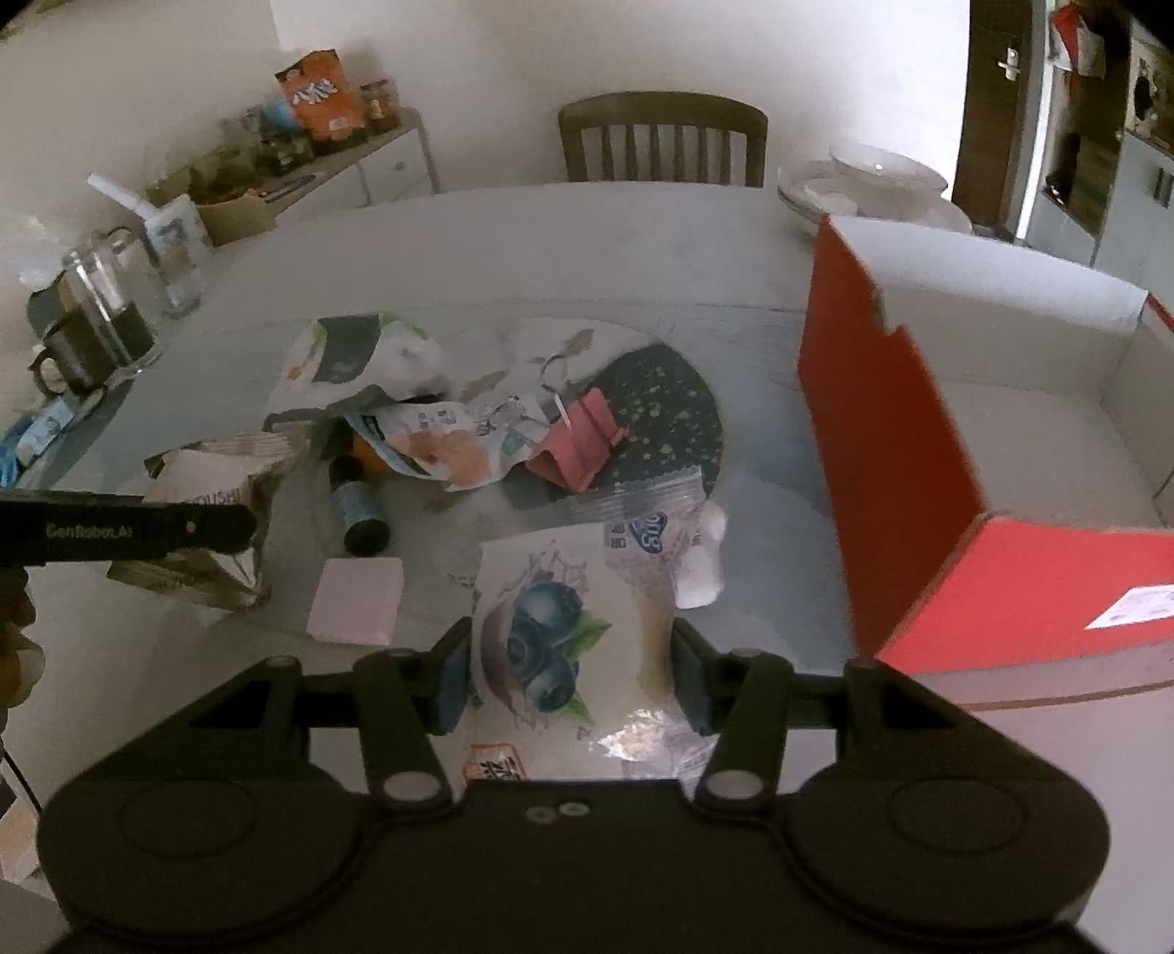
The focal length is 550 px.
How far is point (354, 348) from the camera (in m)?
0.278
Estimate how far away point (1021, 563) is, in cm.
13.1
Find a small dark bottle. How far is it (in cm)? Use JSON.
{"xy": [356, 505], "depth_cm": 26.0}
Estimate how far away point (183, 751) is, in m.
0.054
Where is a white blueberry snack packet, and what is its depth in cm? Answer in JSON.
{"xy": [543, 630], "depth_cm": 12.7}
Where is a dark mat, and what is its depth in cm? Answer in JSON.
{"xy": [660, 410], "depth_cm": 31.1}
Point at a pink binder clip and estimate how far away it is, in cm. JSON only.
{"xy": [579, 448], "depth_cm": 27.5}
